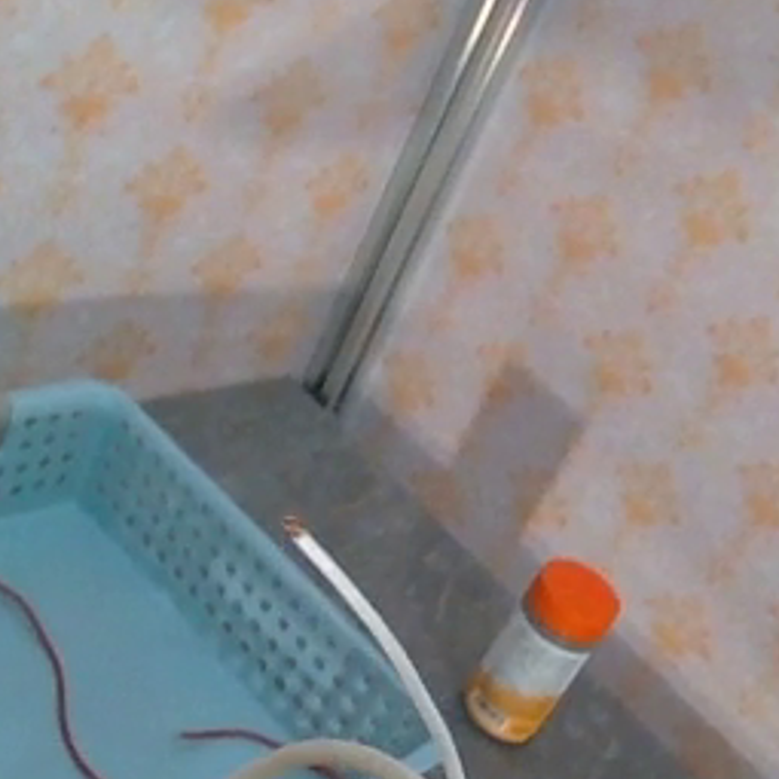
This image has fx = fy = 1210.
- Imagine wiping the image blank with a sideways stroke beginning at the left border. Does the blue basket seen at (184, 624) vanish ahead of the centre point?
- yes
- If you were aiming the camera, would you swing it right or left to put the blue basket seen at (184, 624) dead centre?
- left
